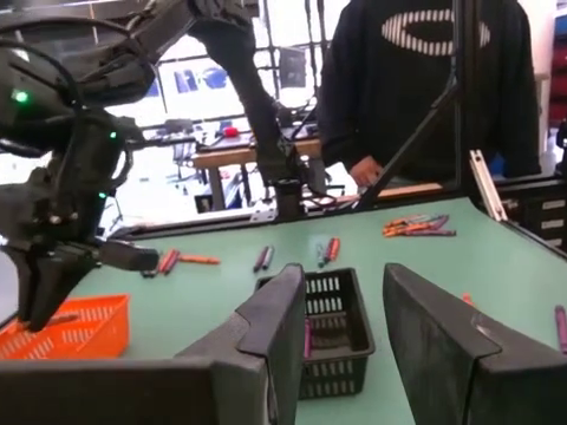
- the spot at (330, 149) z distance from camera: 93.6 cm
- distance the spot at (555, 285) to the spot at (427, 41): 56.9 cm
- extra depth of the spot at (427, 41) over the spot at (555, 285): 34.1 cm
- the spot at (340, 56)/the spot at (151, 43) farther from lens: the spot at (340, 56)
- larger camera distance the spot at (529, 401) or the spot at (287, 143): the spot at (287, 143)
